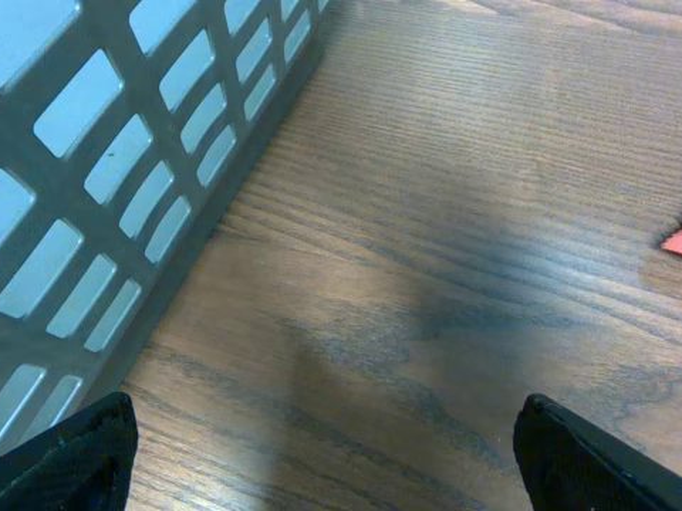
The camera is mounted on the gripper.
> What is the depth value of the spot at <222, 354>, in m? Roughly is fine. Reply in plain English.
0.19 metres.
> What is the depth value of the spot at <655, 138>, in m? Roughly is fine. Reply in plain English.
0.23 metres.
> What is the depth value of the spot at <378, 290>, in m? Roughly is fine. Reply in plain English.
0.20 metres.
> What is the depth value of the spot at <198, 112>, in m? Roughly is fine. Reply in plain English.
0.21 metres.
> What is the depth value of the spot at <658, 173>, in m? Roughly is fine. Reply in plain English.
0.22 metres.
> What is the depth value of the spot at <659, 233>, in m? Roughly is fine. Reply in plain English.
0.21 metres.
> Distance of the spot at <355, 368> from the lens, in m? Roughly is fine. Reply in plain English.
That's 0.19 metres.
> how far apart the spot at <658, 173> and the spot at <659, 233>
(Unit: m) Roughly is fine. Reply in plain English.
The distance is about 0.03 metres.
